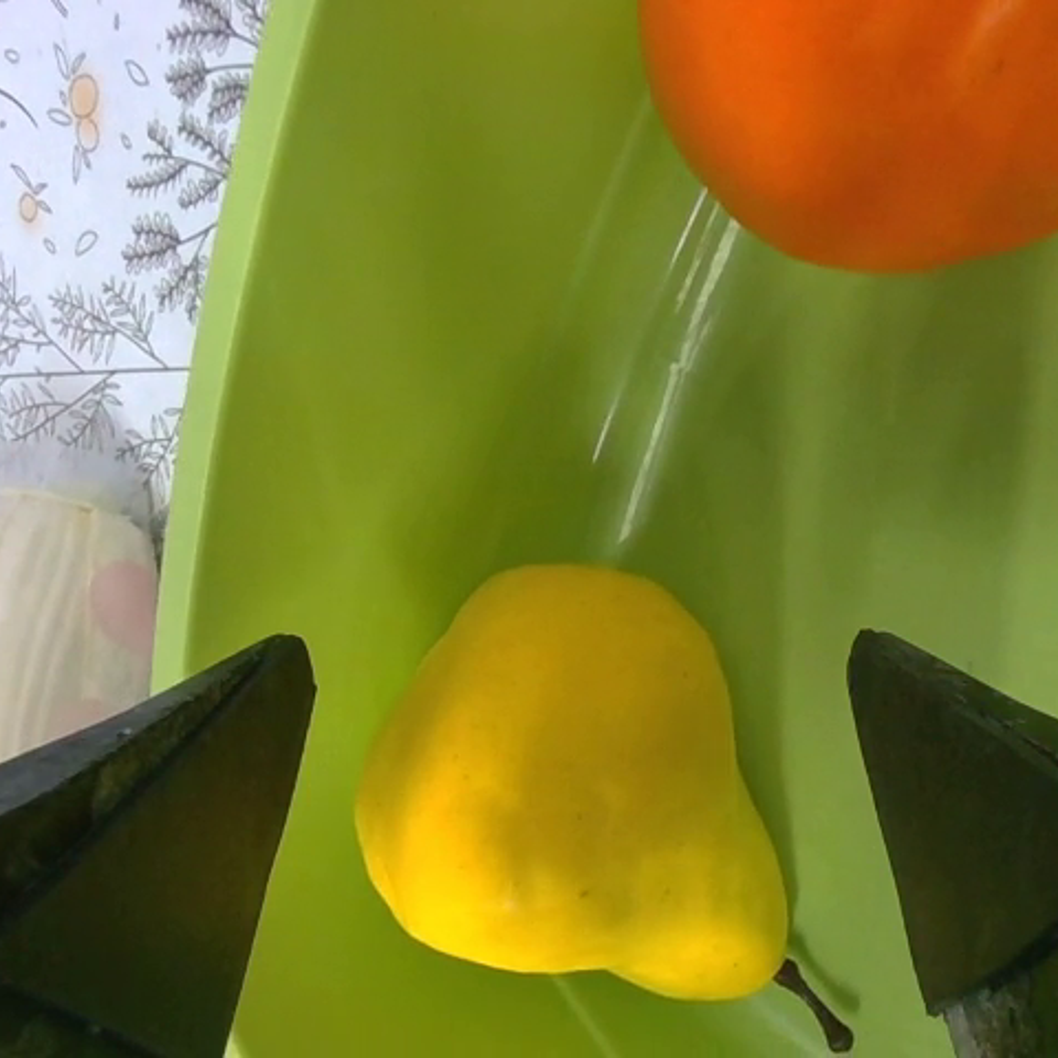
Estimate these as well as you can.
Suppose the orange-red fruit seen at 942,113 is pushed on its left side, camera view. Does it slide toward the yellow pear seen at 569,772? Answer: no
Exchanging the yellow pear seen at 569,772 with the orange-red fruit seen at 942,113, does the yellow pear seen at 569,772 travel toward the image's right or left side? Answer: right
